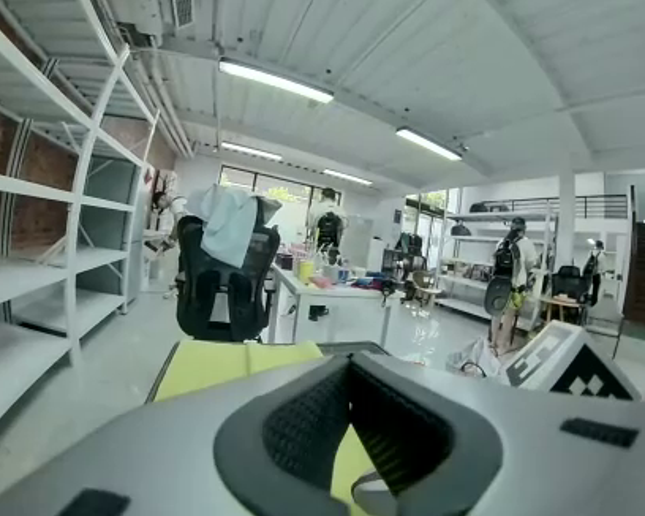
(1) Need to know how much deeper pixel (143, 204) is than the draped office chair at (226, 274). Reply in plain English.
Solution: The additional distance from the camera to pixel (143, 204), beyond the draped office chair at (226, 274), is 0.99 m.
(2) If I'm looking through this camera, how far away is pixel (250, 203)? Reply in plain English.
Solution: In camera coordinates, pixel (250, 203) has a depth of 1.14 m.
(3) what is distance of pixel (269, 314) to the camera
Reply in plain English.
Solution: Seen from the camera, pixel (269, 314) lies at a depth of 1.57 m.
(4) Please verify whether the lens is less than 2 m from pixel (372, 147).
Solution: Nope.
